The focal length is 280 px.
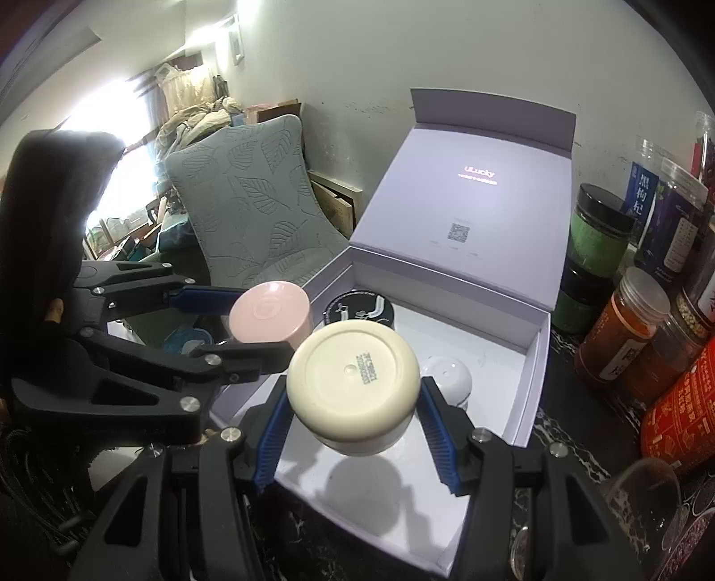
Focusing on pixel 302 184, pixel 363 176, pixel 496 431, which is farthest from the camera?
pixel 302 184

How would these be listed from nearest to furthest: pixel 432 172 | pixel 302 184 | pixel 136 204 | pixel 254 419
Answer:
1. pixel 254 419
2. pixel 432 172
3. pixel 302 184
4. pixel 136 204

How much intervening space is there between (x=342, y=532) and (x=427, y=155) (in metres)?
0.399

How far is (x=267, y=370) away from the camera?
13.5 centimetres

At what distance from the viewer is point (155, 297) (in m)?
0.134

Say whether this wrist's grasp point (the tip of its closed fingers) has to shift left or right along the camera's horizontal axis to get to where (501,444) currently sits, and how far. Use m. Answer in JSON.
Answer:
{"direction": "right", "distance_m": 0.044}

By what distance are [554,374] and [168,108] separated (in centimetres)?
321.6

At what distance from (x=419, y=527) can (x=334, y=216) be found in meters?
0.956

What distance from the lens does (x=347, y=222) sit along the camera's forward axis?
2.969 feet

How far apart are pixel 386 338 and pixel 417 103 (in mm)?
362

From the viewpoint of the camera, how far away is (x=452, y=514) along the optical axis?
0.152m

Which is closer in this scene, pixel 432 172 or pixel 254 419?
pixel 254 419

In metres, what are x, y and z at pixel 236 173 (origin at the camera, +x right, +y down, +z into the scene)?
(-0.354, -0.406, 0.691)

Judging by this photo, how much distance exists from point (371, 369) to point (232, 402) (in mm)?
178

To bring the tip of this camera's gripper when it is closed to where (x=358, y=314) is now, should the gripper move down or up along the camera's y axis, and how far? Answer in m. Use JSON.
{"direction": "up", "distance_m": 0.031}

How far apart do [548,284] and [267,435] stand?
0.251 m

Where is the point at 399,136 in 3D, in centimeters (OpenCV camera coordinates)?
(10.3, -40.1, 53.9)

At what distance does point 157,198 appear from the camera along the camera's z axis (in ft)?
6.953

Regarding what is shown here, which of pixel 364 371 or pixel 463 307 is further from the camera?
pixel 463 307

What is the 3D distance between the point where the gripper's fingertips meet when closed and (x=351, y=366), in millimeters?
31

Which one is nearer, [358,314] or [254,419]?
[254,419]

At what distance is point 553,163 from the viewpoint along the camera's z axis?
229 mm

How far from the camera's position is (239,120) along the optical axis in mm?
1628

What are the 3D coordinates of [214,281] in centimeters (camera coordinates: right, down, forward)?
(-41.5, -8.3, 73.4)

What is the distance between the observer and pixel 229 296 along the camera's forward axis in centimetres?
16.3

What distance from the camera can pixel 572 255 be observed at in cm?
21.0

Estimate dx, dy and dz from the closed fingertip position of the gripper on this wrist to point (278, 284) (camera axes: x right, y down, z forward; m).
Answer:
(-0.048, -0.052, 0.036)
